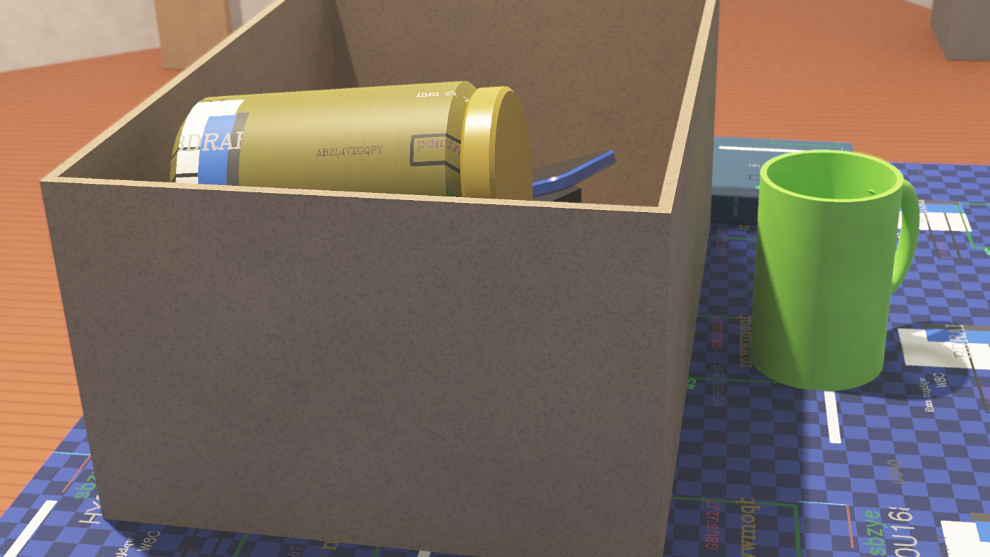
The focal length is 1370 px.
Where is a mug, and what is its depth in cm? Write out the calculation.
Pixel: (828, 266)
Edge pixels: (828, 390), (843, 151)
Size in the image = sqrt((843 - 828)^2 + (390 - 151)^2) = 239 px
Actual size ≈ 12.9 cm
Depth = focal length * actual size / size in the image = 1370 * 12.9 / 239 = 73.9 cm
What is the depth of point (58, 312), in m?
2.369
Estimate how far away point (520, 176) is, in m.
0.617
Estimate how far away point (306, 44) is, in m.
0.865
